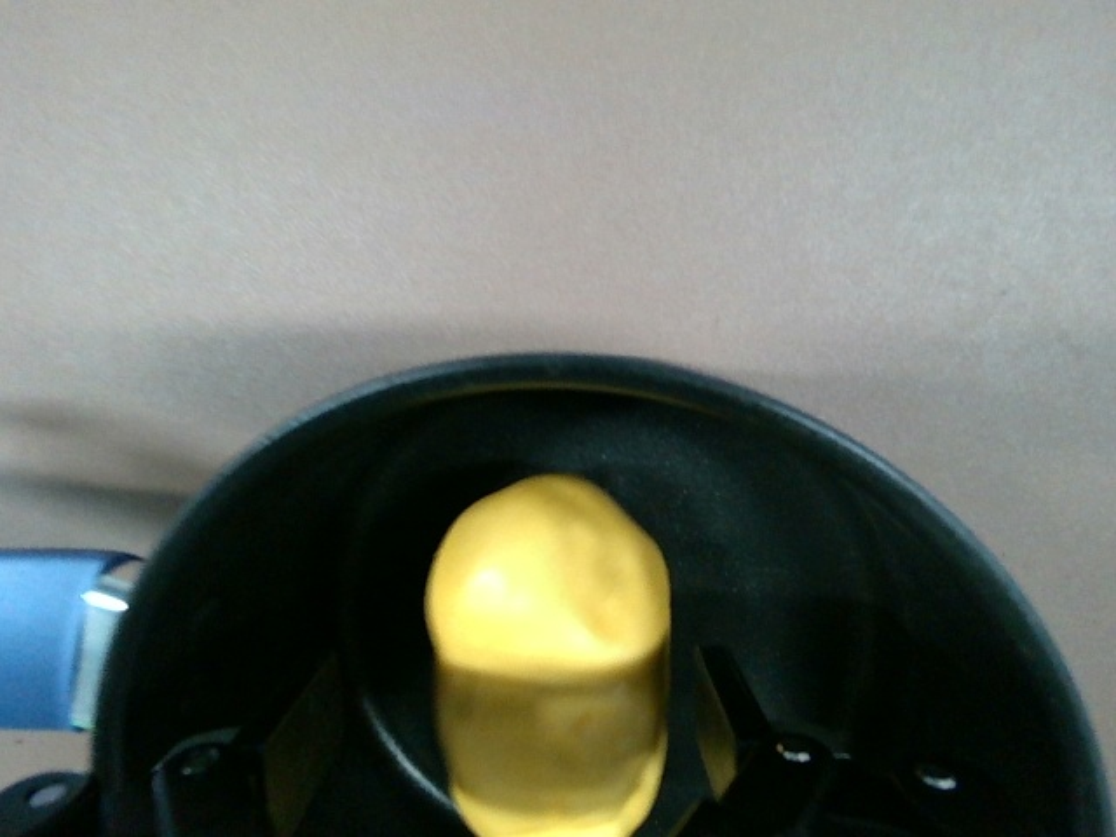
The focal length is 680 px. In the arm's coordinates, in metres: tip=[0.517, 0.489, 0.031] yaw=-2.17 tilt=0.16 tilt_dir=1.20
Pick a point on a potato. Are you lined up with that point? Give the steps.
Potato: at (550, 639)
Where the gripper would land: (517, 666)
Error right in the picture ≈ 0.013 m
Error up in the picture ≈ 0.021 m
Picture right, in the arm's axes = (cos(yaw), sin(yaw)) = (cos(-2.17), sin(-2.17)) = (-0.564, -0.826)
Picture up, in the arm's axes = (-sin(yaw), cos(yaw)) = (0.826, -0.564)
Move = error right × picture right + error up × picture up = 0.013 × (-0.564, -0.826) + 0.021 × (0.826, -0.564) = (0.010, -0.023) m
Goal = tip + move = (0.517, 0.489) + (0.010, -0.023) = (0.527, 0.466) m
Distance to move = √(0.010² + (-0.023)²) = 0.025 m
Lined up (within 0.02 m)? 0.025 ≥ 0.02, so no
